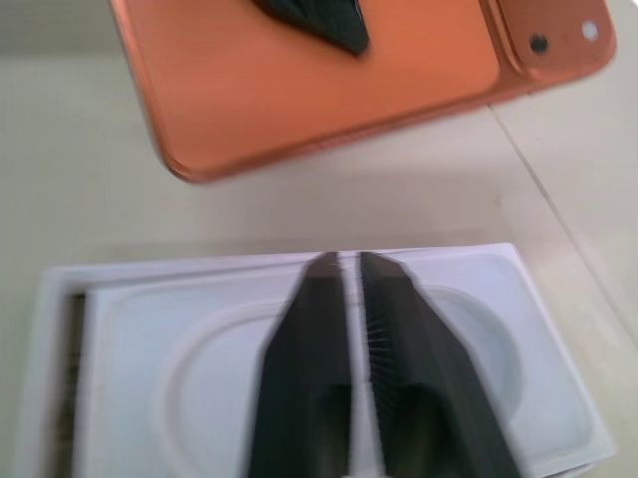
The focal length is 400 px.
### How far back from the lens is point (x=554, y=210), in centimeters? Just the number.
25

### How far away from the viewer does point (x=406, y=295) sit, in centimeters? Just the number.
8

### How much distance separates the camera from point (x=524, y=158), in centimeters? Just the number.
27

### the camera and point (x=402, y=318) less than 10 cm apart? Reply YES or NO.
YES

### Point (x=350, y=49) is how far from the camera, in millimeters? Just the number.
132

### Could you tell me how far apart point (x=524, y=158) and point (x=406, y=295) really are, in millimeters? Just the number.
243

